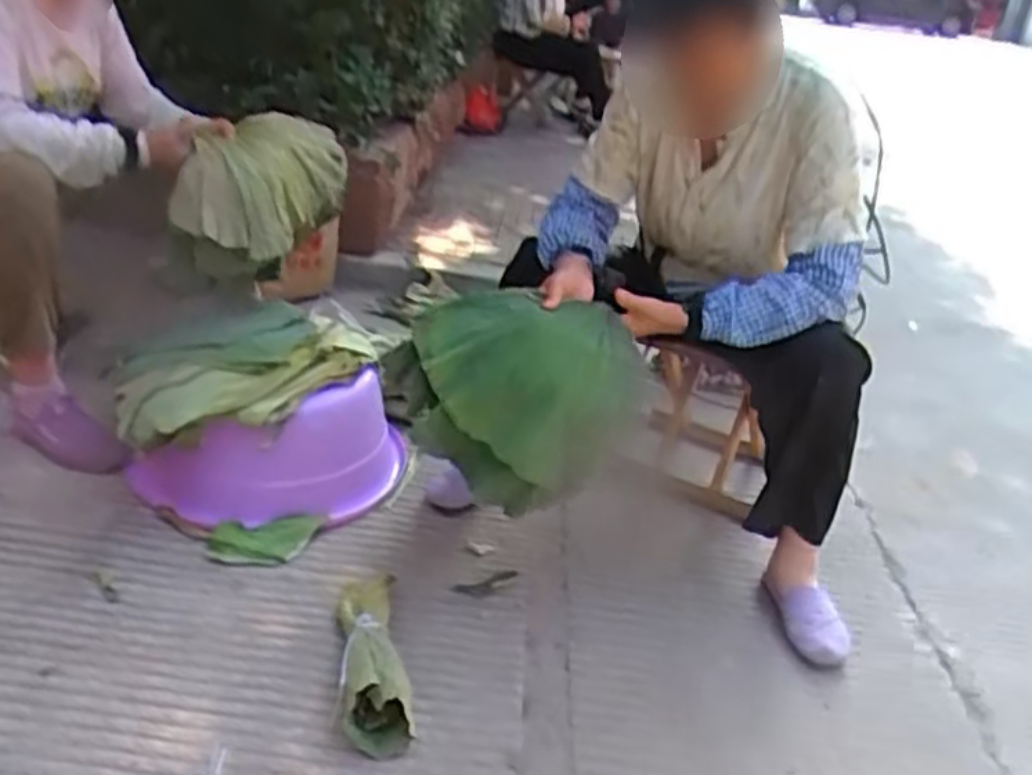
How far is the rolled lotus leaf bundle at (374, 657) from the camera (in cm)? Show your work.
Endpoints: (366, 578), (379, 759)
True size ≈ 22.9 cm
Apparent size = √((379 - 366)² + (759 - 578)²) = 181 px
Focal length ≈ 900 px
Distance = focal length · true size / apparent size = 900 · 22.9 / 181 = 113.9 cm
